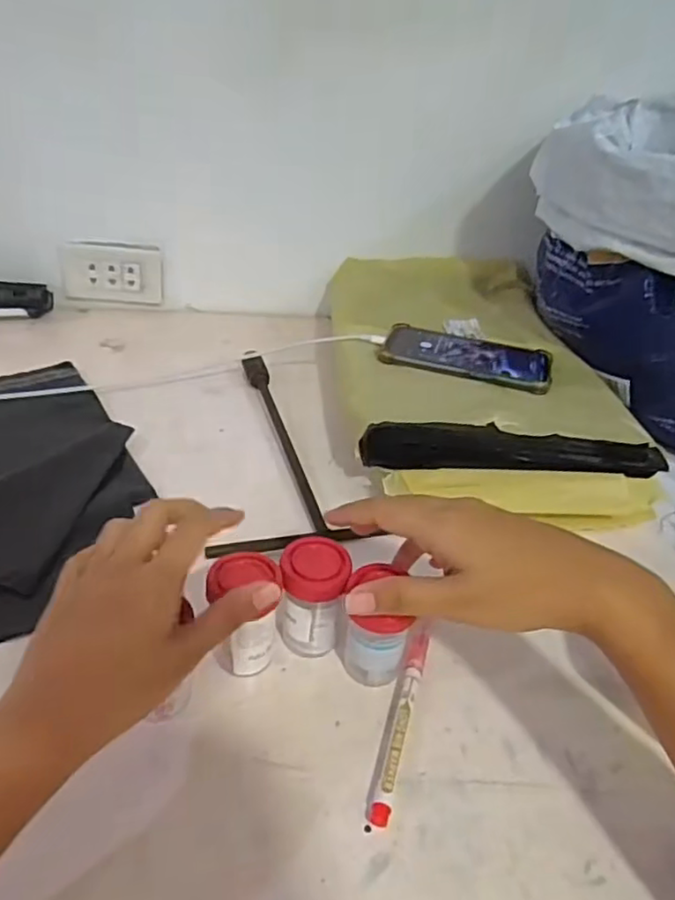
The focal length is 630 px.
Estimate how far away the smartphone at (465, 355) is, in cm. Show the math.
Opposite edges: (384, 340), (550, 374)
Actual size across the view ≈ 17.0 cm
Size in the image = √((550 − 384)² + (374 − 340)²) = 169 px
Distance from the camera = focal length × actual size ÷ size in the image = 630 × 17.0 ÷ 169 = 63.4 cm
